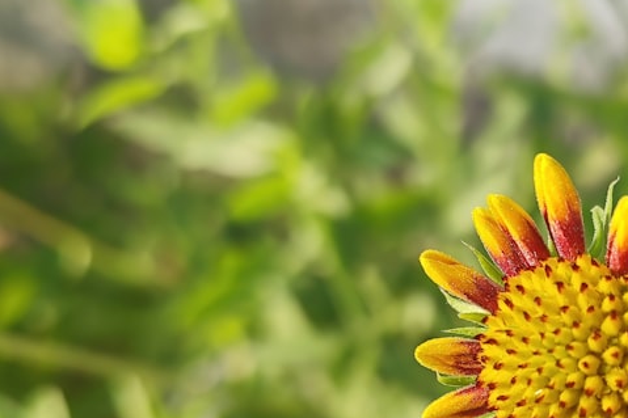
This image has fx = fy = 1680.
State how much farther from the camera the point at (376, 319) is than the flower head seen at (570, 347).
1) 0.5 inches
2) 1.0 inches
3) 1.8 inches
4) 3.2 inches
4
Give me the difference in range between the point at (403, 309) and the point at (464, 388), the first being farther.
1) 1.8 inches
2) 3.2 inches
3) 6.0 inches
4) 1.0 inches
2
From where this photo was taken, how far away is the yellow petal seen at (559, 206)?
1) 15.3 inches
2) 10.0 inches
3) 6.5 inches
3
How far away does the point at (560, 349) sit from the point where this was shot?
1) 12.4 inches
2) 3.7 inches
3) 22.8 inches
4) 6.8 inches
4
